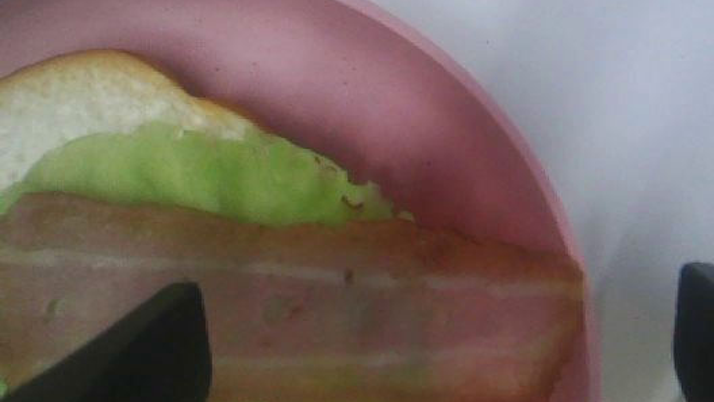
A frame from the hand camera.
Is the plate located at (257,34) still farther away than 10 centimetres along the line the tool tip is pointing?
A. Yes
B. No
B

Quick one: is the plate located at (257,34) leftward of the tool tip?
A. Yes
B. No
A

